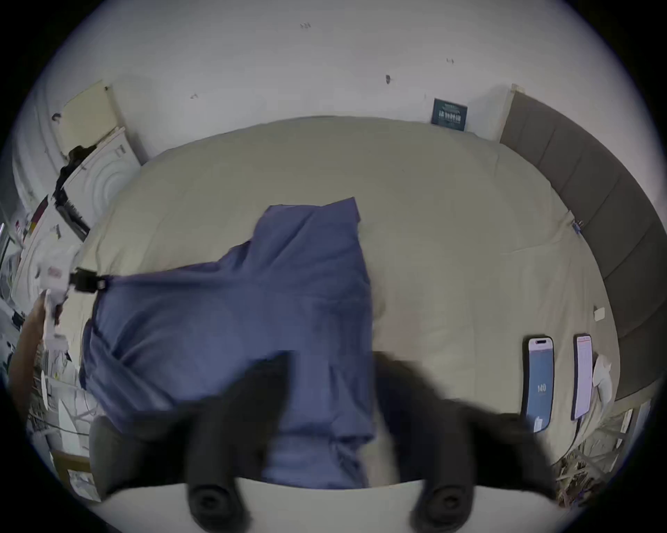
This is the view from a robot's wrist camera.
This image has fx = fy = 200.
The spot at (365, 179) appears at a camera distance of 376 millimetres.
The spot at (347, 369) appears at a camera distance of 202 millimetres.
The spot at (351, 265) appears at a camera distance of 270 millimetres.
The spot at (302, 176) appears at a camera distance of 394 millimetres.
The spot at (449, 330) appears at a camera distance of 209 millimetres.
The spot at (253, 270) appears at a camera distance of 274 millimetres.
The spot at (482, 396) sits 159 millimetres from the camera.
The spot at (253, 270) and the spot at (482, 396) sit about 355 millimetres from each other.
